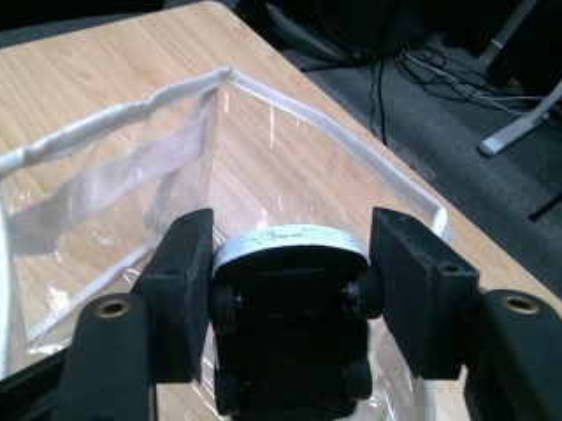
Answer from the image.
> So which is further, the small toy car located at (x=288, y=330) or the white woven strap located at (x=108, y=179)?
the white woven strap
> What's the length of the vector from the point at (x=547, y=155) to the white woven strap located at (x=108, y=179)? (in inches)
69.7 inches
> What's the camera depth reading for the point at (x=547, y=155)? (in inches)
61.2 inches
> Checking: how far is the point at (x=499, y=392) from the small toy car located at (x=288, y=330)? (in inches)
1.8 inches
> Which one is deeper in the image, the point at (x=436, y=320) or the point at (x=78, y=132)?
the point at (x=78, y=132)
